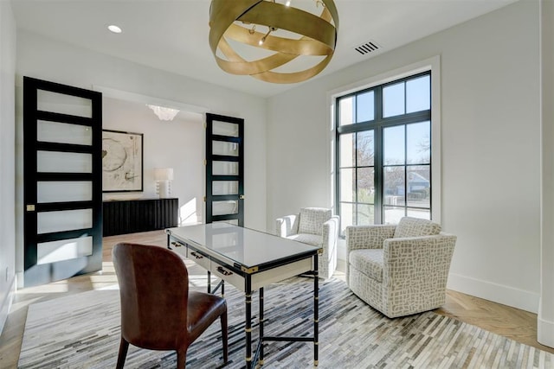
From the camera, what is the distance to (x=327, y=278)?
10.7 feet

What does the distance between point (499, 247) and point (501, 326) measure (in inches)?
30.3

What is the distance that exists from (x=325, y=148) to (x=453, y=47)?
79.0 inches

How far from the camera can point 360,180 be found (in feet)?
12.8

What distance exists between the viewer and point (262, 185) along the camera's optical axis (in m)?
5.43

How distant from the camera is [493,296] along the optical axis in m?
2.64

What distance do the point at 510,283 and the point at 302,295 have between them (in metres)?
2.02

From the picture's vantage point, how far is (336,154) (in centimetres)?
420

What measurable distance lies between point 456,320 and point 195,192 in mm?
6593

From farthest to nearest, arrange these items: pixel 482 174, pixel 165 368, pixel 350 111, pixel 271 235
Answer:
pixel 350 111 → pixel 482 174 → pixel 271 235 → pixel 165 368

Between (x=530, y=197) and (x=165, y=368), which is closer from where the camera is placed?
(x=165, y=368)

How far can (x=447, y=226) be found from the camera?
117 inches

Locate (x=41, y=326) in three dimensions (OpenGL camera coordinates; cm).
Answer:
(-199, -120, -222)

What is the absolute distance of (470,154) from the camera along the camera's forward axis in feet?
9.14

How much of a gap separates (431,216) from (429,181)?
41 cm

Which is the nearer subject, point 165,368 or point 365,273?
point 165,368

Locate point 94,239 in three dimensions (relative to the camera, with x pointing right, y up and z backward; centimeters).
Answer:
(-243, -74, -350)

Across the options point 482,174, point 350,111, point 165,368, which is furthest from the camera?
point 350,111

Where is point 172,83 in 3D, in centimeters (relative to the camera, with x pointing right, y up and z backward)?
(-166, 162, -419)

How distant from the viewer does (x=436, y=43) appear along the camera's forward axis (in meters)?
3.04

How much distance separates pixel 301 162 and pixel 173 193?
406 cm

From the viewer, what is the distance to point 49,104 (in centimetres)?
316

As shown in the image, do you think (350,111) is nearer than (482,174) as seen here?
No
